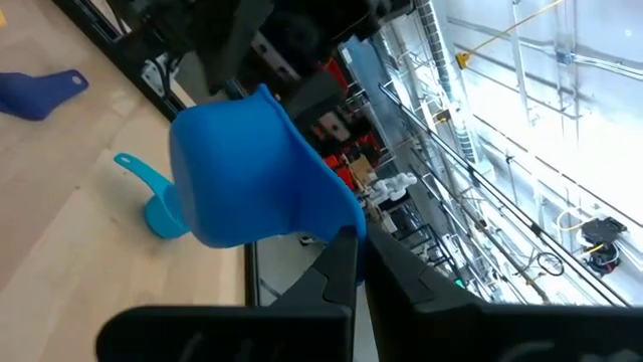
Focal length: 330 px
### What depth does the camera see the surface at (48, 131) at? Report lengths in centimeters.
about 35.4 centimetres

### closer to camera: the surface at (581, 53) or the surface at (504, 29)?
the surface at (581, 53)

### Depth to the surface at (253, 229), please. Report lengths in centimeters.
about 14.6 centimetres

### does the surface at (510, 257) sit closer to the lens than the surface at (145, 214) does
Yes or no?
no

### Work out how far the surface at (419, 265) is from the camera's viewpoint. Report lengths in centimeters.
about 7.4 centimetres

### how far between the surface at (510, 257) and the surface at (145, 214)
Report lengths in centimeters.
about 528.3 centimetres

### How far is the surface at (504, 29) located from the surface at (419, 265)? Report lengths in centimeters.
about 388.8 centimetres

